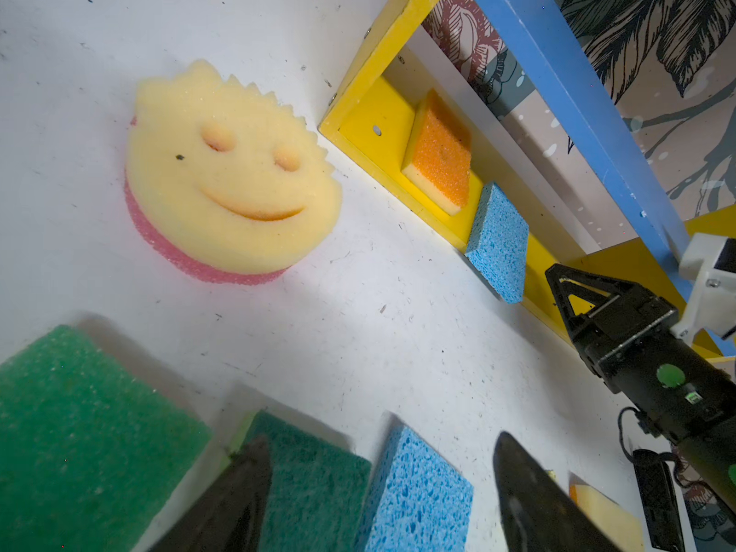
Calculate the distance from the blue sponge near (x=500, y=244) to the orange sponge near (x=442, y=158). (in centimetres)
10.6cm.
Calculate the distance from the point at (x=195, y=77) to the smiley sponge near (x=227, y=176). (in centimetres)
5.1cm.
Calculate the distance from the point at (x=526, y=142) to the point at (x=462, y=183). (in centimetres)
37.6cm.
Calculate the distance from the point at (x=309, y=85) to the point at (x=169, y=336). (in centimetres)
21.1cm.
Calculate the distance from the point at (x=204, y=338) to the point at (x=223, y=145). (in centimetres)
9.1cm.
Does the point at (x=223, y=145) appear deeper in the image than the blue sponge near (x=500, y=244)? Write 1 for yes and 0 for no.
0
